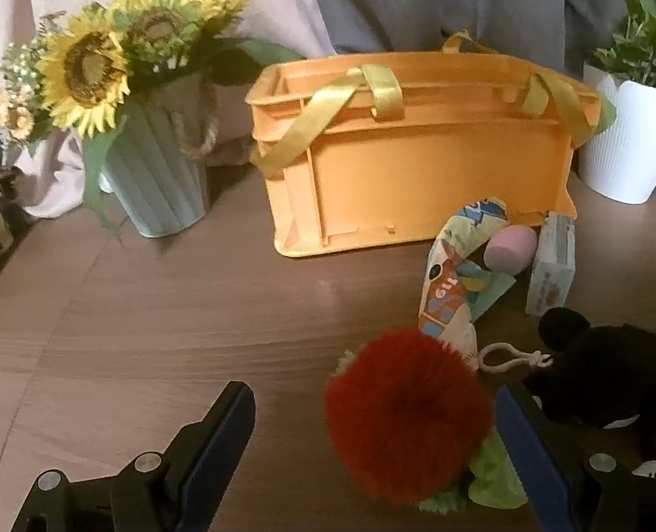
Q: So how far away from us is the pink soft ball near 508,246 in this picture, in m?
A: The camera is 0.262 m from the pink soft ball near 508,246.
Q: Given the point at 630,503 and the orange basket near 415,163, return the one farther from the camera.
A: The farther one is the orange basket near 415,163.
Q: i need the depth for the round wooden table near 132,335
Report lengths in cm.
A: It's about 28.4 cm away.
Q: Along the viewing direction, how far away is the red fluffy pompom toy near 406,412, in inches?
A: About 5.1 in.
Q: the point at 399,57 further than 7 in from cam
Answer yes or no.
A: Yes
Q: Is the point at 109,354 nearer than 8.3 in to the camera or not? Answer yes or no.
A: No
